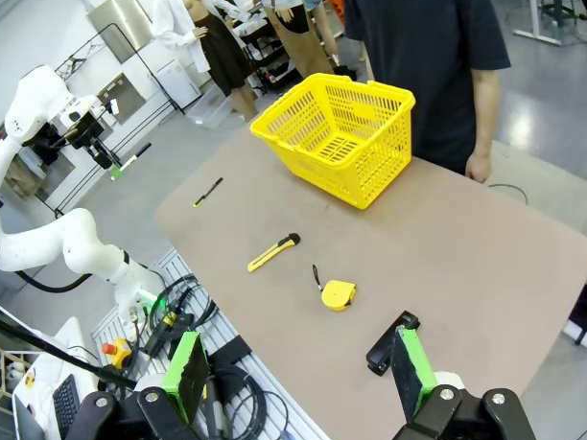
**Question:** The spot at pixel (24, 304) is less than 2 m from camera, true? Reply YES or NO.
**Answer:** NO

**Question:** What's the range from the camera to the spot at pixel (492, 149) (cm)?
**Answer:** 190.4

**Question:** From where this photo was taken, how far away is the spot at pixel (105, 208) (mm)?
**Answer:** 3607

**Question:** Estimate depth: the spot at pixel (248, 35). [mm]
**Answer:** 2890

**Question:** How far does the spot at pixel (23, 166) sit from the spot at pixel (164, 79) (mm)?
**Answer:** 2184

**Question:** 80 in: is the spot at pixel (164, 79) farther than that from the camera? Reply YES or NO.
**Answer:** YES

